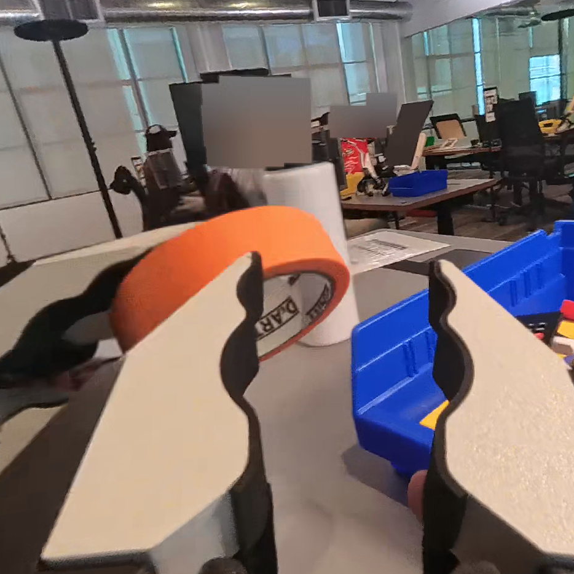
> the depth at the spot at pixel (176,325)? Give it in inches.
Looks like 4.2in.
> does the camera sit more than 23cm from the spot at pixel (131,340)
nope
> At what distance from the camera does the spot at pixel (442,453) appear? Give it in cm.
Around 7.3cm.
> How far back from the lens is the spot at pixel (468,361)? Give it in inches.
It's 3.6in away.
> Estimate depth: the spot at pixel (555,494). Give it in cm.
6.5cm.
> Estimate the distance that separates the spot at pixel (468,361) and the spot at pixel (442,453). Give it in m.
Just about 0.024m.
